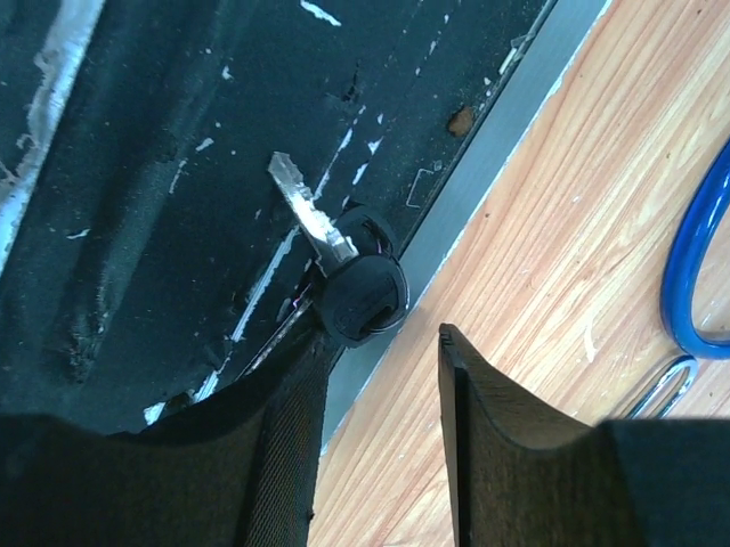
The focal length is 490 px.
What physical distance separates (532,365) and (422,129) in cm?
12.2

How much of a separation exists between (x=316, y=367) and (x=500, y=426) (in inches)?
2.37

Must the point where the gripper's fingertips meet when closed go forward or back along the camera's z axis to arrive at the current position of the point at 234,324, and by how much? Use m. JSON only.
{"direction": "back", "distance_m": 0.021}

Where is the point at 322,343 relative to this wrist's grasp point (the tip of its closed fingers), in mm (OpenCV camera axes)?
(-17, 0, -19)

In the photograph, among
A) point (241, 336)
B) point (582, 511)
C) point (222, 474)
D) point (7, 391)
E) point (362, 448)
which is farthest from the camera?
point (362, 448)

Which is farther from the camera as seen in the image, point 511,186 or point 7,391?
point 511,186

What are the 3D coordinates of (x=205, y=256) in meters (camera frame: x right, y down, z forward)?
(-0.036, -0.004, 0.115)

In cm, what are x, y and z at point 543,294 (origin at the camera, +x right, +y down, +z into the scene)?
(6.8, 0.8, 18.1)

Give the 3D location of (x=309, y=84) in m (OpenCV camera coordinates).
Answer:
(-0.011, -0.040, 0.104)

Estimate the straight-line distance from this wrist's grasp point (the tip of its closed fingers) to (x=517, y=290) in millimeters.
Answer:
55

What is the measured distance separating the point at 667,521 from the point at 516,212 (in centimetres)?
13.0

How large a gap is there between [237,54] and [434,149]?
0.191 feet

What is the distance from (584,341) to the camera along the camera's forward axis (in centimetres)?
21.5

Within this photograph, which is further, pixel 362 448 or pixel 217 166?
pixel 362 448

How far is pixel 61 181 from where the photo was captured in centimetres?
9.3

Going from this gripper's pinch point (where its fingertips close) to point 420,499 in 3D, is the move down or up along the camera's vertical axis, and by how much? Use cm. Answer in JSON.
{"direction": "down", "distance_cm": 8.4}

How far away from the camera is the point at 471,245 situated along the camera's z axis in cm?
15.0

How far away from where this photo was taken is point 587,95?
0.138 m

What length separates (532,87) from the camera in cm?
13.2

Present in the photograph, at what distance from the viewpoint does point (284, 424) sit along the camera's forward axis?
91 mm

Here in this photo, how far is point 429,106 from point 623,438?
0.350ft

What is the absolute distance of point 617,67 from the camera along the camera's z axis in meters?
0.138

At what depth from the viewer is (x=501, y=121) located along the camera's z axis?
137mm

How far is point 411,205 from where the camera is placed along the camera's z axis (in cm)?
13.9

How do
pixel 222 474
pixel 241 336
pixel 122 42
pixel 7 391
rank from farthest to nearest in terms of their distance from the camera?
pixel 241 336 → pixel 7 391 → pixel 122 42 → pixel 222 474

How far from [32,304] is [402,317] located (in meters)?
0.093
